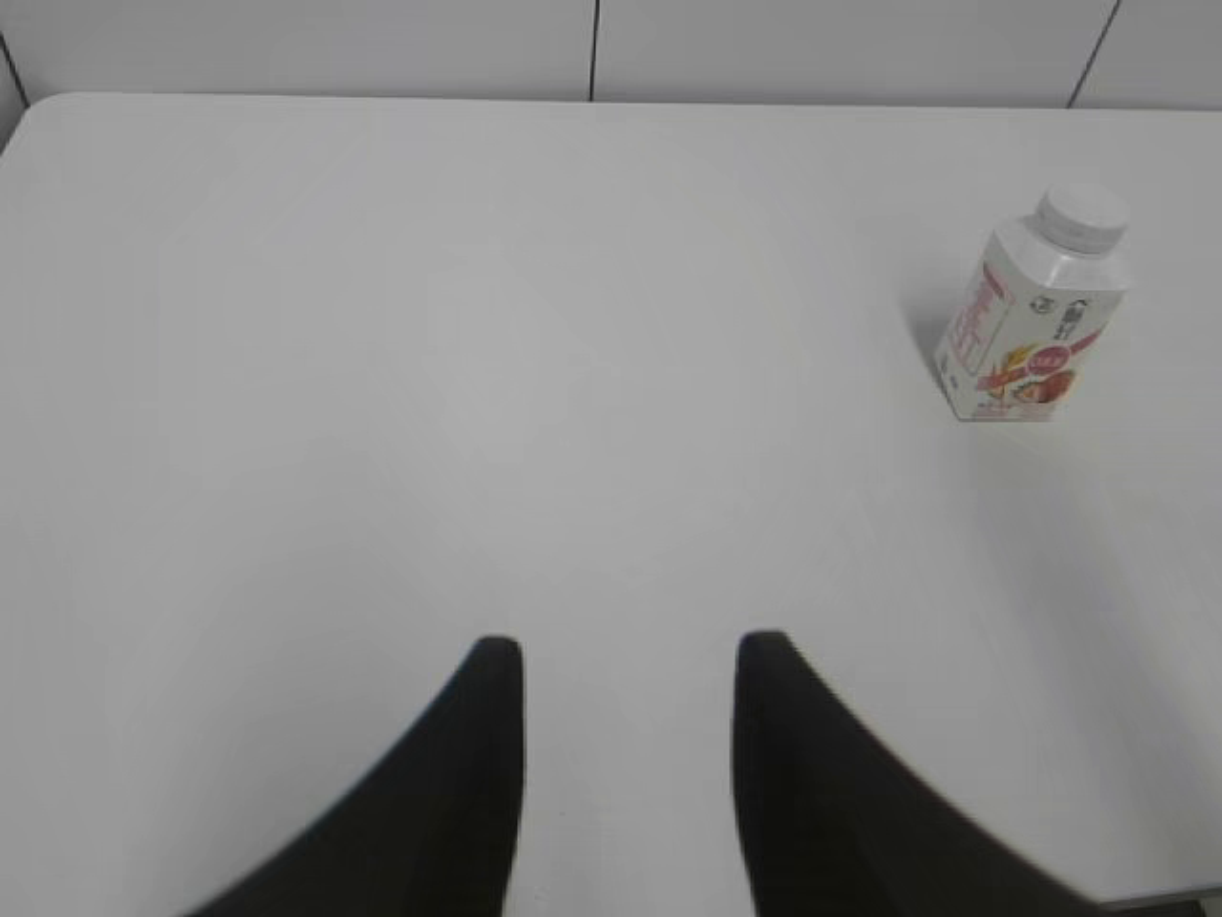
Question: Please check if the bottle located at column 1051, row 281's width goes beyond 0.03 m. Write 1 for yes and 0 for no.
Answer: 1

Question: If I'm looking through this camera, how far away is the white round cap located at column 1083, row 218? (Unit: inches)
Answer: The white round cap located at column 1083, row 218 sits about 14.4 in away.

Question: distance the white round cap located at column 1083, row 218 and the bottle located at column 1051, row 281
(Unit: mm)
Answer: It comes to 26 mm.

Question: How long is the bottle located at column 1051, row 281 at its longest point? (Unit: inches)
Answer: Looks like 4.2 in.

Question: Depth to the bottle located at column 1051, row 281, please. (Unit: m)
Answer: It's 0.370 m away.

